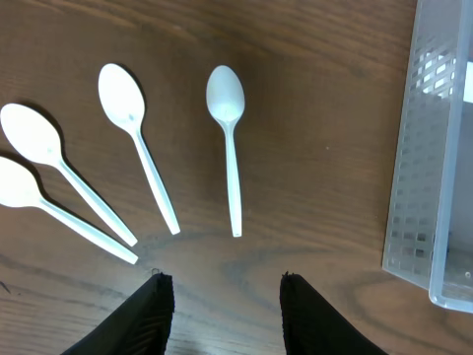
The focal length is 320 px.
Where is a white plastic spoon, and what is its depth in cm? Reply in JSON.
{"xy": [31, 133], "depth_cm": 29.3}
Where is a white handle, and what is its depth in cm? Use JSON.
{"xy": [95, 236], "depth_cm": 29.3}
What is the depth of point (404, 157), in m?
0.313
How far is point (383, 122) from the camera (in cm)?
33.0
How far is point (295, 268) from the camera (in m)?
0.307
